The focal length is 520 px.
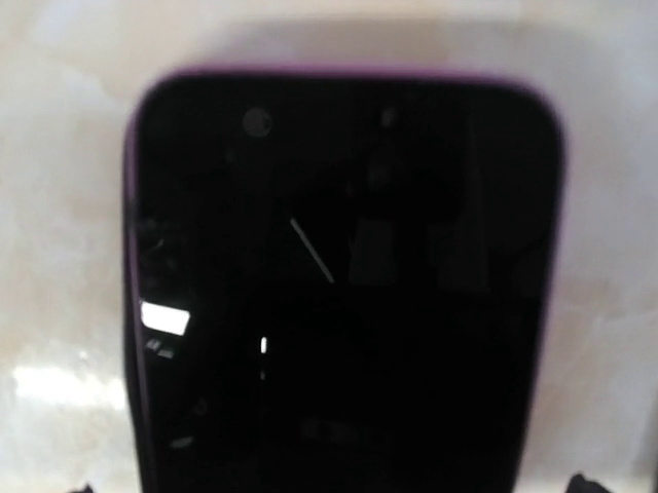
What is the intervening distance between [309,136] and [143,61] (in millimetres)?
38

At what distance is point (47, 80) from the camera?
0.330 ft

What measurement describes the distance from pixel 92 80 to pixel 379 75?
0.193 feet

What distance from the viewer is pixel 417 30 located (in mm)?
98

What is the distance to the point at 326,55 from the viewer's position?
3.91 inches

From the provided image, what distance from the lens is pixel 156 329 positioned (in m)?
0.105

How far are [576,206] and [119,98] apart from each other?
9.7 cm

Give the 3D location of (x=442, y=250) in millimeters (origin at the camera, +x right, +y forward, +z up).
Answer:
(23, 99, -1)

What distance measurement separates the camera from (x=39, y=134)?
0.102 m

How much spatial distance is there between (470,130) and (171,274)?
64mm

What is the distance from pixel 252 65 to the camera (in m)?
0.100

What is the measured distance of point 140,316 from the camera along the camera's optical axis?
0.106 metres

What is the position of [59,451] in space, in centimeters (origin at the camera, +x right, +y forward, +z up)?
(-6.4, 11.4, -5.0)

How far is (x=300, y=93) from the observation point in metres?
0.096

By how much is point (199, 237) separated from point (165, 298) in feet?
0.049

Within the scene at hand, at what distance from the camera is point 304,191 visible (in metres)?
0.097

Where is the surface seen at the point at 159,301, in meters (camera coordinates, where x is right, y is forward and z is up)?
(-0.033, 0.104, -0.011)
